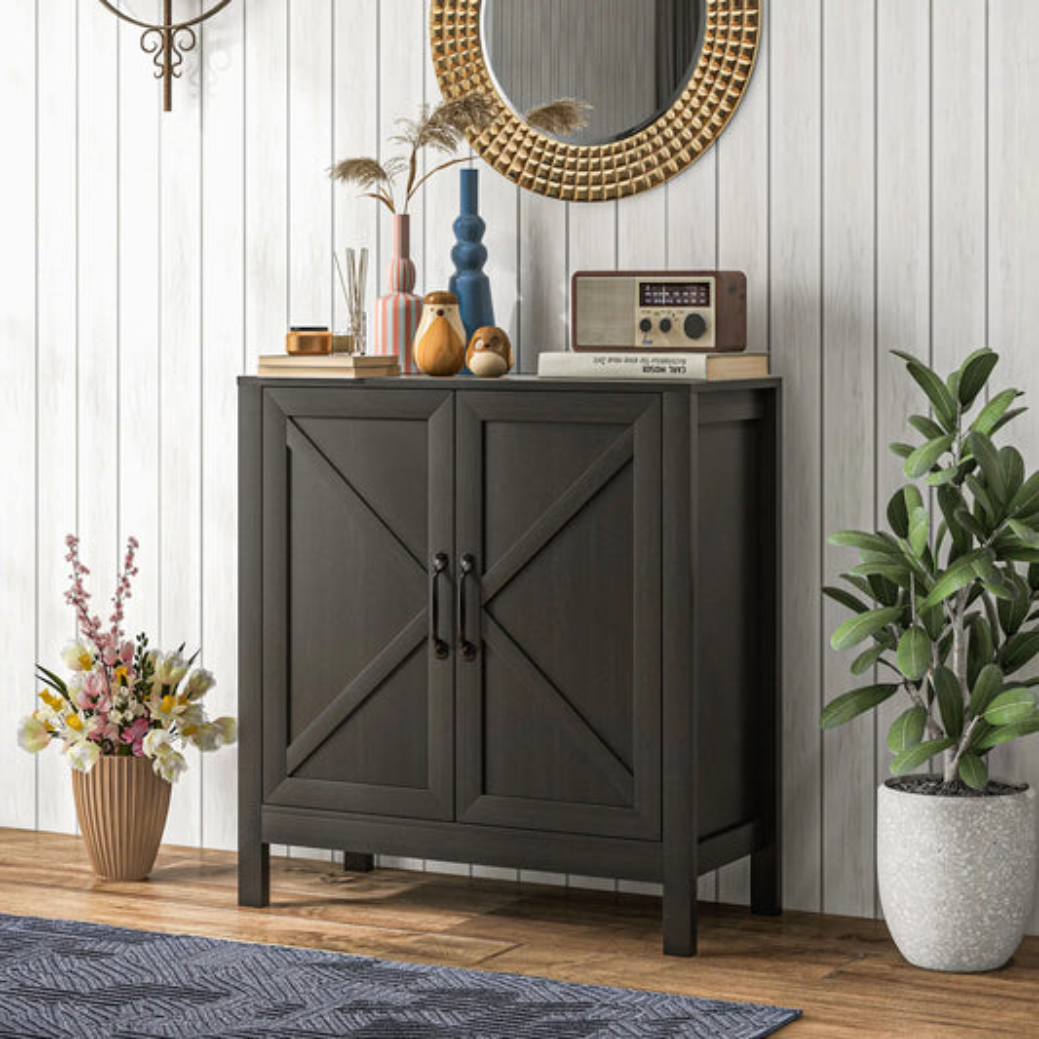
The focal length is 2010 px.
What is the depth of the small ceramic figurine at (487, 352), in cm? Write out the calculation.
Opposite edges: (489, 326), (489, 378)
Actual span ≈ 10.1 cm
Apparent span = 378 - 326 = 52 px
Distance from the camera = focal length × actual span / apparent span = 2010 × 10.1 / 52 = 390.4 cm
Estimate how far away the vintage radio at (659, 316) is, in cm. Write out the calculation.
Opposite edges: (571, 311), (747, 311)
Actual span ≈ 33.8 cm
Apparent span = 747 - 571 = 176 px
Distance from the camera = focal length × actual span / apparent span = 2010 × 33.8 / 176 = 386.0 cm
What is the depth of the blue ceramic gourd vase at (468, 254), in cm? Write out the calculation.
Opposite edges: (460, 171), (477, 330)
Actual span ≈ 32.6 cm
Apparent span = √((477 - 460)² + (330 - 171)²) = 160 px
Distance from the camera = focal length × actual span / apparent span = 2010 × 32.6 / 160 = 409.5 cm
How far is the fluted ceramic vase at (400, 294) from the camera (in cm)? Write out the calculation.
Opposite edges: (407, 214), (393, 356)
Actual span ≈ 29.2 cm
Apparent span = √((407 - 393)² + (356 - 214)²) = 143 px
Distance from the camera = focal length × actual span / apparent span = 2010 × 29.2 / 143 = 410.4 cm
